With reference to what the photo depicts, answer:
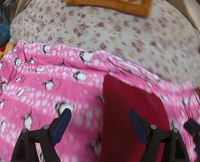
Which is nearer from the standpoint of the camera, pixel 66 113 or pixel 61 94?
pixel 66 113

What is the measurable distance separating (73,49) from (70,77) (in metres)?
0.104

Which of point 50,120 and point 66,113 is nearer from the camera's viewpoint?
point 66,113

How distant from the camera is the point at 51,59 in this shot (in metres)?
0.321

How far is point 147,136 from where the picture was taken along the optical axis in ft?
0.190

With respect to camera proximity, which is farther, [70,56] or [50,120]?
[70,56]

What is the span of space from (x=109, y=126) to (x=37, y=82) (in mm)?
273

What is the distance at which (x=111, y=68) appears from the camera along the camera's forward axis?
0.322m

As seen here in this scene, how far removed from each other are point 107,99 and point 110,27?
0.300 metres

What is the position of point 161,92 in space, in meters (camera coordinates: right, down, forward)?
(0.292, 0.050, 0.323)

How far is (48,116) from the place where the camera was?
16.7cm

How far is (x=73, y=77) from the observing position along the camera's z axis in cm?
29.2

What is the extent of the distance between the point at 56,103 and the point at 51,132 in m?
0.156

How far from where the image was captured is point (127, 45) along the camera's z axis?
0.322m

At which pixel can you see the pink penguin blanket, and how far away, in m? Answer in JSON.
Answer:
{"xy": [45, 90], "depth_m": 0.224}

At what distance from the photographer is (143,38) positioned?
1.052 ft

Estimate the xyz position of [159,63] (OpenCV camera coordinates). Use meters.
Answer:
(0.278, -0.087, 0.326)

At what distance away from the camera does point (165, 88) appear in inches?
13.30
